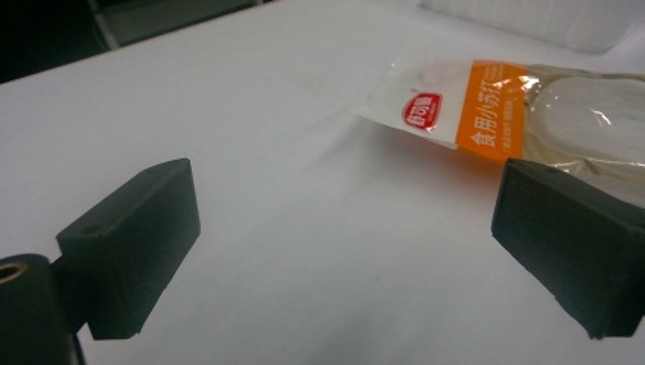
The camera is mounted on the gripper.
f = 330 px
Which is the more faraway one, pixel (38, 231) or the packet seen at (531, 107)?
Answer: The packet seen at (531, 107)
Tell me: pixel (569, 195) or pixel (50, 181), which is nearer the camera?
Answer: Pixel (569, 195)
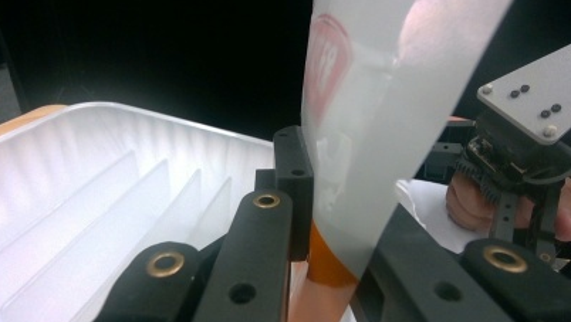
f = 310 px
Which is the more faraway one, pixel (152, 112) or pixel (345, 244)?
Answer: Pixel (152, 112)
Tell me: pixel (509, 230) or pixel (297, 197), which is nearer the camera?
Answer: Pixel (297, 197)
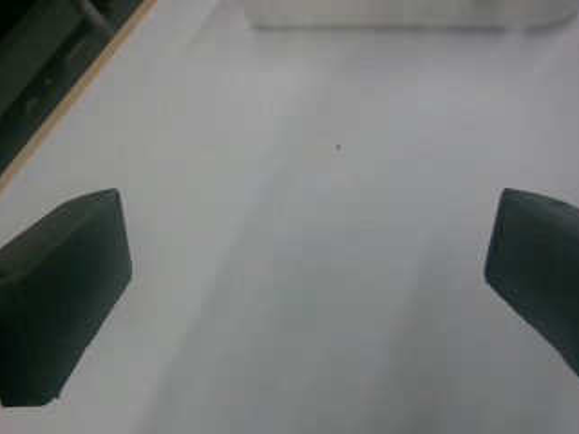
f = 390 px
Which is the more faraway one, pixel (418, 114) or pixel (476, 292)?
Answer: Pixel (418, 114)
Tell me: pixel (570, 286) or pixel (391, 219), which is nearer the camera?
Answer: Pixel (570, 286)
